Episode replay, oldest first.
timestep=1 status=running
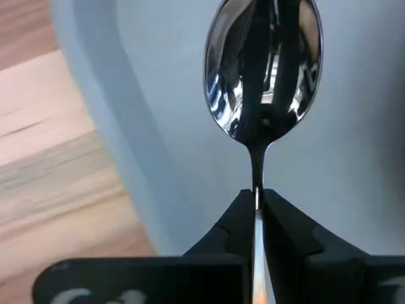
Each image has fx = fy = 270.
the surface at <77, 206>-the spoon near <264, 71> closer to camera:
spoon near <264, 71>
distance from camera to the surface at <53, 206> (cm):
16.0
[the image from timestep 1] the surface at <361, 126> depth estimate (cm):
14.1
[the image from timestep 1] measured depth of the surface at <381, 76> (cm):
13.6
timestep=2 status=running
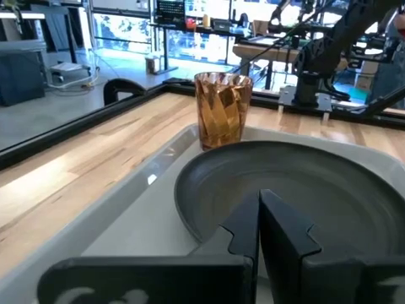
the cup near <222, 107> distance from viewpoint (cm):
41.8
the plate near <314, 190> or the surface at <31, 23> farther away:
surface at <31, 23>
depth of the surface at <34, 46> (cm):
335.4
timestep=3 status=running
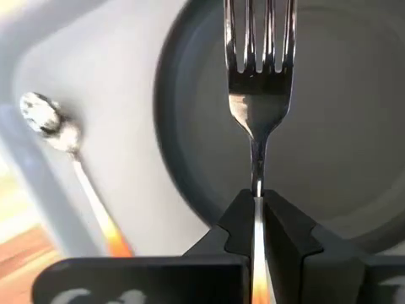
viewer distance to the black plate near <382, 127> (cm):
21.6
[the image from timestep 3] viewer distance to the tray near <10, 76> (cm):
28.2
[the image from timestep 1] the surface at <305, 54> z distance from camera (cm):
8.7
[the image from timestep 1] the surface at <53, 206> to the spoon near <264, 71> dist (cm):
13.7
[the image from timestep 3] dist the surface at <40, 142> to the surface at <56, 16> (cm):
11.8
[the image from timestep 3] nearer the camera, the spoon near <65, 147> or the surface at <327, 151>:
surface at <327, 151>
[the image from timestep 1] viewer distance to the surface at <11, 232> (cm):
16.4
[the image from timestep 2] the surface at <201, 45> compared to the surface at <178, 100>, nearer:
surface at <178, 100>
